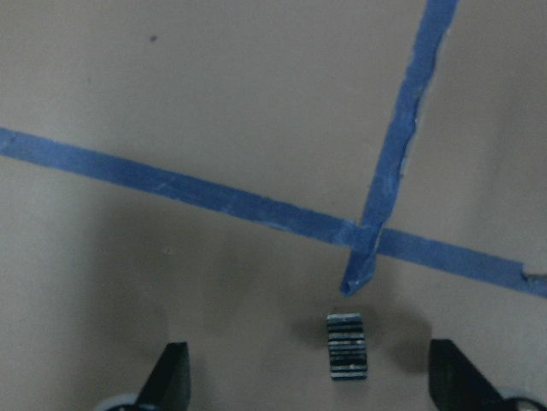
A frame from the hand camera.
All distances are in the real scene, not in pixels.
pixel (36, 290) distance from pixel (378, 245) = 13 cm
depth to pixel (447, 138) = 14 cm
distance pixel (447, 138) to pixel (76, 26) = 14 cm
